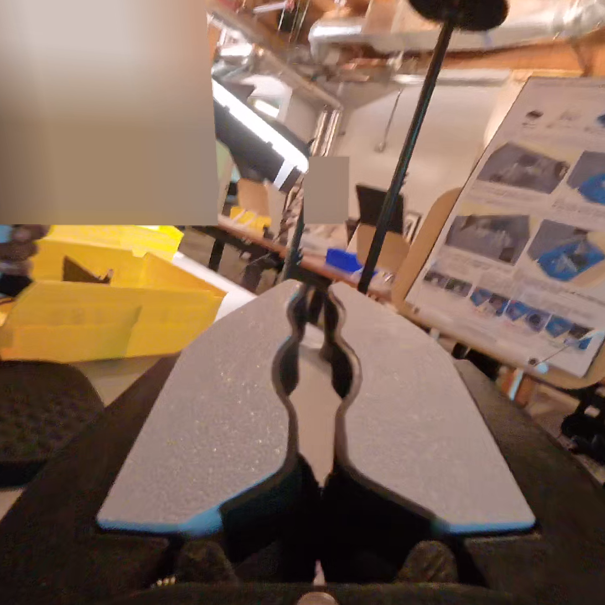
Q: From where the camera is, is the surface at 237,410 the more distant one compared to the surface at 93,277? Write 1 for yes and 0 for no.
A: 0
Q: From where the camera is, is the surface at 196,285 the more distant one compared to the surface at 588,463? Write 1 for yes and 0 for no.
A: 0
Q: From where the camera is, is the surface at 564,452 the more distant one compared to the surface at 147,309? Write 1 for yes and 0 for no.
A: 0
Q: Tell me the distance from the viewpoint to the surface at 570,195. A rough figure will do.
A: 64 cm
